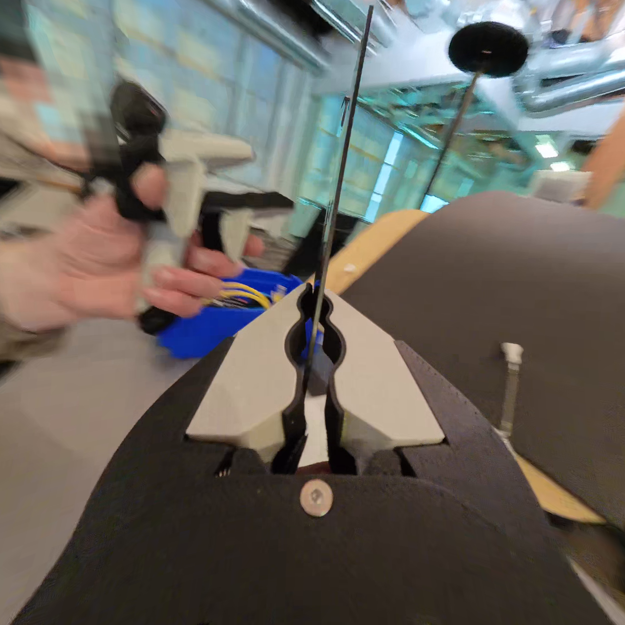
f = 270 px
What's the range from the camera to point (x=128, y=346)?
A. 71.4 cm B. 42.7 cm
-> B. 42.7 cm
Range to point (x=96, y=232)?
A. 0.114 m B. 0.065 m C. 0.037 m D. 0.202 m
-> D. 0.202 m
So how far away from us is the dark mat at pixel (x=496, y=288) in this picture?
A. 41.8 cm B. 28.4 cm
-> B. 28.4 cm
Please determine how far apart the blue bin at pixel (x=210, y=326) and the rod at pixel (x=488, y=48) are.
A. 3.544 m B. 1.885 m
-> B. 1.885 m
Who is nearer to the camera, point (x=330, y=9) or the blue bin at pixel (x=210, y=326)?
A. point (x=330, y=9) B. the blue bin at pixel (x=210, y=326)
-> B. the blue bin at pixel (x=210, y=326)
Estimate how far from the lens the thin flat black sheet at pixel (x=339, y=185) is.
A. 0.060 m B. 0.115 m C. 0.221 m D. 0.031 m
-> B. 0.115 m
